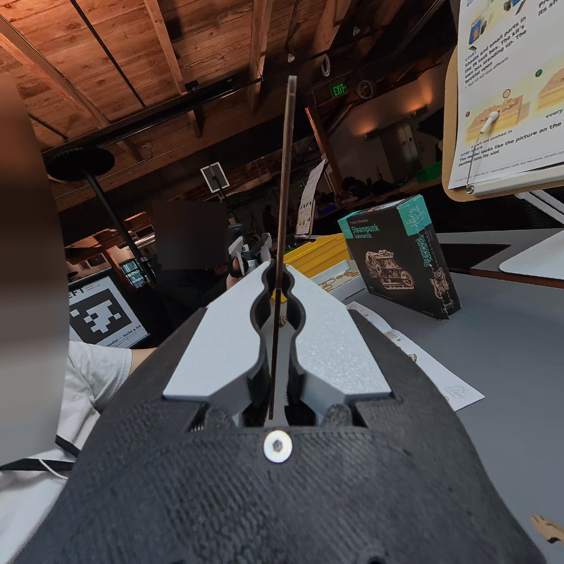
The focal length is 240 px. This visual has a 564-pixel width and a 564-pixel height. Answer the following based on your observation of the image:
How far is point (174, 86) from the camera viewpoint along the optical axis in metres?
3.58

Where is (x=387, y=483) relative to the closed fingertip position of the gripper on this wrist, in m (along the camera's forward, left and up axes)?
(-0.108, -0.022, -0.051)

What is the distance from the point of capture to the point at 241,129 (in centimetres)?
491.5

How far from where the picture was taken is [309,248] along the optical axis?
0.93 meters

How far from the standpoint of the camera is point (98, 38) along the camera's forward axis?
240.6 cm

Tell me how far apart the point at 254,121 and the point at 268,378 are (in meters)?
5.93

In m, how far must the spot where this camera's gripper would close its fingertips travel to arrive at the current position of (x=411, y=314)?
0.31

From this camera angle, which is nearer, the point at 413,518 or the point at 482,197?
the point at 413,518

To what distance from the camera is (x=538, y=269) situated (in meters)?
0.33

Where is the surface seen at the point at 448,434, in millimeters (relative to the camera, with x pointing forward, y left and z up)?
(56, -39, -36)

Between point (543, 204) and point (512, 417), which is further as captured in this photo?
point (543, 204)

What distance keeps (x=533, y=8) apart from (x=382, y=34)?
6081mm

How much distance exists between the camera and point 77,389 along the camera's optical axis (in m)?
0.38

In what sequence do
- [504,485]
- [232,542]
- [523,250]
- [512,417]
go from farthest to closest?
1. [523,250]
2. [512,417]
3. [504,485]
4. [232,542]

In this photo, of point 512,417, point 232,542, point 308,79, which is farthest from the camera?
point 308,79

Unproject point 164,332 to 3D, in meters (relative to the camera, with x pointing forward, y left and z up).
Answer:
(1.393, 0.689, -0.295)

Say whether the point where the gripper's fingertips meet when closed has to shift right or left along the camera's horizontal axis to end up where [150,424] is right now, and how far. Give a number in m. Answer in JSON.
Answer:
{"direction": "left", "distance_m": 0.031}

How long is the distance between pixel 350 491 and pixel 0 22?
3621 millimetres

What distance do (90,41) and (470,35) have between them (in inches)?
149.84

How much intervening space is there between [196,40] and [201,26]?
18.7 cm

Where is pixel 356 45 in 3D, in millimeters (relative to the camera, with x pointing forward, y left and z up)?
(4480, -1416, 4480)

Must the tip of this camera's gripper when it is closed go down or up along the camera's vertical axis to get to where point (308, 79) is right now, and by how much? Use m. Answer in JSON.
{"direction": "up", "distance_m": 3.979}

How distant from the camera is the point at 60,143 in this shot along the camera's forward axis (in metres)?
3.61

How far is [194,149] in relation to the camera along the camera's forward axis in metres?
4.83

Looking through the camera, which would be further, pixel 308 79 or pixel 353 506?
pixel 308 79

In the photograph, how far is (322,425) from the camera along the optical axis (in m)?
0.06
